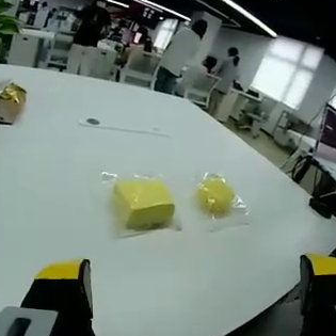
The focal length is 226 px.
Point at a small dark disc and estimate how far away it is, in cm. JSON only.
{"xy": [94, 123], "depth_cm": 60.1}
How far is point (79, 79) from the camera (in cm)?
95.2
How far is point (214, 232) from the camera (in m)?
0.407
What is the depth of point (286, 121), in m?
4.821
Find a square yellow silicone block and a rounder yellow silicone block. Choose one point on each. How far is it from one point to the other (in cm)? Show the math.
Square yellow silicone block: pixel (143, 203), depth ≈ 33.8 cm
Rounder yellow silicone block: pixel (217, 195), depth ≈ 45.6 cm
Offset across the image ≈ 12.4 cm
Depth offset = 45.6 - 33.8 = 11.8 cm
Straight-line distance = √(offset across the image² + depth offset²) = √(12.4² + 11.8²) = 17.1 cm
